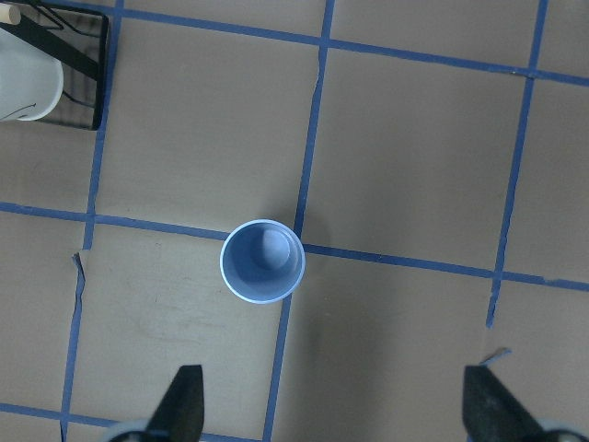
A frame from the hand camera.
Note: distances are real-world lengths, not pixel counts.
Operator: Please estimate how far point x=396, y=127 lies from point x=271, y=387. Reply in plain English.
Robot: The real-world distance between point x=396, y=127 and point x=271, y=387 is approximately 337 mm.
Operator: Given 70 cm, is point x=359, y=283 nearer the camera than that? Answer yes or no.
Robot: yes
